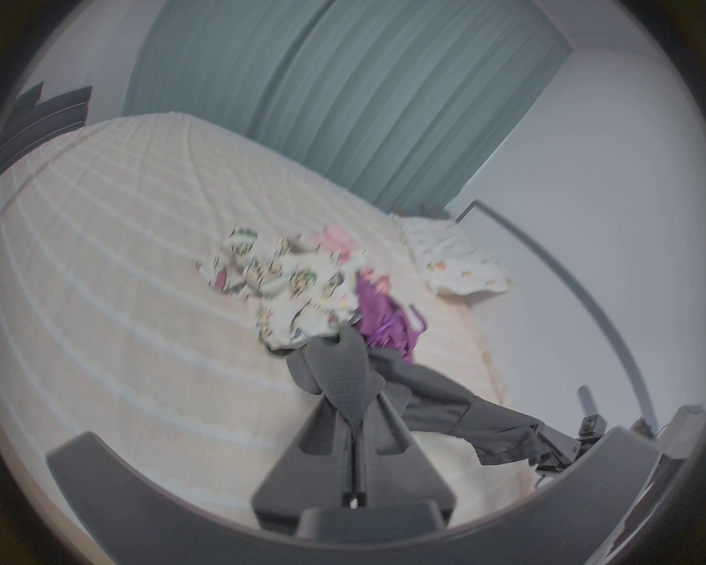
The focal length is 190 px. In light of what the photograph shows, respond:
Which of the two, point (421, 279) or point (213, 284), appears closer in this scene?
point (213, 284)

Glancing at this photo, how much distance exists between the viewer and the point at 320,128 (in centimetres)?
109.2

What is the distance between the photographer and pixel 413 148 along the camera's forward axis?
1.180 metres

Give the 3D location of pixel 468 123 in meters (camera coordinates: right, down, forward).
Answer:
(0.850, -1.163, 1.001)

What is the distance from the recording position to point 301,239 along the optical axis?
34.6 centimetres

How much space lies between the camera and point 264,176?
0.625 m

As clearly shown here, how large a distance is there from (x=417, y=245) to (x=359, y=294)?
2.251 ft

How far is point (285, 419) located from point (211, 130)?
1.278 metres

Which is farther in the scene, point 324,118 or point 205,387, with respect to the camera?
point 324,118

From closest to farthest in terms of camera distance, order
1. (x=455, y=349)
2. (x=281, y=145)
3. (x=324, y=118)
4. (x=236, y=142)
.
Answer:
(x=455, y=349)
(x=236, y=142)
(x=324, y=118)
(x=281, y=145)

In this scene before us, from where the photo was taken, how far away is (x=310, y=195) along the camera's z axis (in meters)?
0.727

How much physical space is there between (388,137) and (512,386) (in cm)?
155.0

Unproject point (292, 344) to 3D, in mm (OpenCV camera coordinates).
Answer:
(-75, 78, 229)

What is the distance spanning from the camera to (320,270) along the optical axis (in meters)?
0.316

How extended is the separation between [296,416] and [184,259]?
1.001 feet

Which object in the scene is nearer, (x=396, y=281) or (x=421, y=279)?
(x=396, y=281)

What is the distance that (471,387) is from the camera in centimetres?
47.3

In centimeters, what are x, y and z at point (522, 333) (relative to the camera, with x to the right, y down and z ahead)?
(64.4, 19.3, 56.0)

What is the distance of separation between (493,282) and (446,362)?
0.458 m

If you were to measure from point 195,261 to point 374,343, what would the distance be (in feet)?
1.095

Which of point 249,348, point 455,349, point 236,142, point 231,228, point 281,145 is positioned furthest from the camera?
point 281,145

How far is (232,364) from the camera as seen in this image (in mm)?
216

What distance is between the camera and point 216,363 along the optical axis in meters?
0.203
